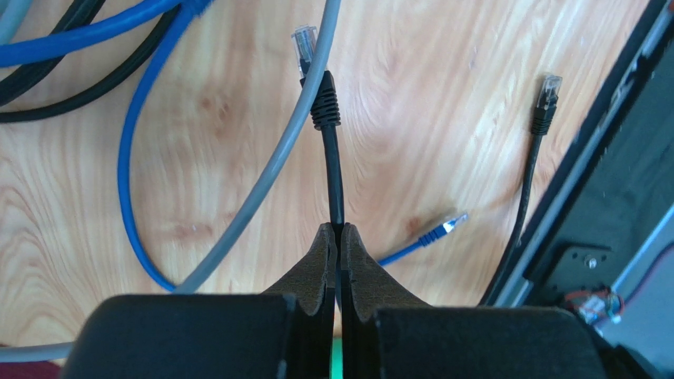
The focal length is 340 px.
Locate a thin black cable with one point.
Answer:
(334, 174)

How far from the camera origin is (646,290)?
39.4cm

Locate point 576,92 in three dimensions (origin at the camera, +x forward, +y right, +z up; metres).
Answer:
(0.257, 0.178, 0.076)

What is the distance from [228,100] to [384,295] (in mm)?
168

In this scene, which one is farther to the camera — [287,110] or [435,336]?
[287,110]

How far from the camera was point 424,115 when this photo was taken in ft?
0.778

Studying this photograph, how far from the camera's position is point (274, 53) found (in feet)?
0.648

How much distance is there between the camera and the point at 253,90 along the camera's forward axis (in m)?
0.204

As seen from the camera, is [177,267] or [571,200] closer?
[177,267]

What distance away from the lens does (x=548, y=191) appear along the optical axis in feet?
0.981

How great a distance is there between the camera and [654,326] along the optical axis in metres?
0.432

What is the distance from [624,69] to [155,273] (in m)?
0.389

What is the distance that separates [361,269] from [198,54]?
0.161 meters

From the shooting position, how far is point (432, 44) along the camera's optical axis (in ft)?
0.707

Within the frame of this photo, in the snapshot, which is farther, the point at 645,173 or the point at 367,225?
the point at 645,173

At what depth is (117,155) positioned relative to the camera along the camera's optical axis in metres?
0.203

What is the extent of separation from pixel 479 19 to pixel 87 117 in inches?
9.53

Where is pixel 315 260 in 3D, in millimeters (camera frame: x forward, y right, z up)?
(100, -8, -20)
